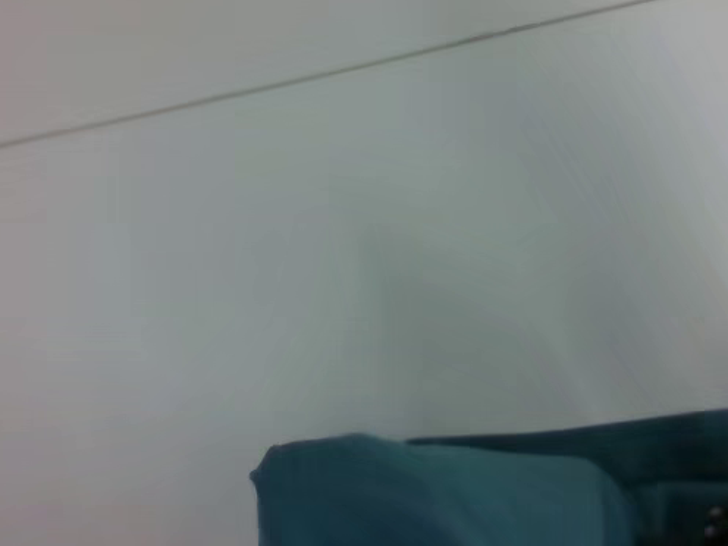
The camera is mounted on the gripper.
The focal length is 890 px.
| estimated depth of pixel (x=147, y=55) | 18.9 in. |
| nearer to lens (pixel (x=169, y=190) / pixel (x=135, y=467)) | Pixel (x=135, y=467). |
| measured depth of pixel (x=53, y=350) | 15.7 in. |
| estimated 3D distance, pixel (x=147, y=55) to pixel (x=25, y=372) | 7.3 in. |
